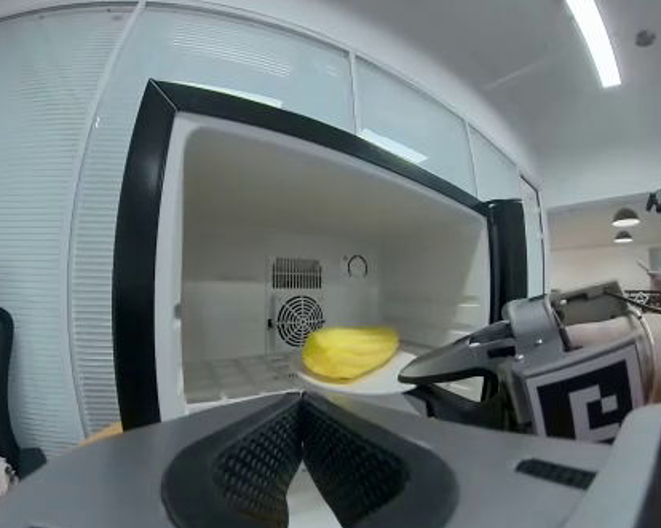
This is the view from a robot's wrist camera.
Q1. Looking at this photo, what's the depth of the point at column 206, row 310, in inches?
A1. 11.0

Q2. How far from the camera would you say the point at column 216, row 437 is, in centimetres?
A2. 6.0

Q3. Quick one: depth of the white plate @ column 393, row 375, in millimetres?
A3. 209

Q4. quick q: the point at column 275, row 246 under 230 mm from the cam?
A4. No.

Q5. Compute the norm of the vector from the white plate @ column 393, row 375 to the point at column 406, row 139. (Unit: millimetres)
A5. 1337

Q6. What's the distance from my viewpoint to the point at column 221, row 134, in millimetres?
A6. 120

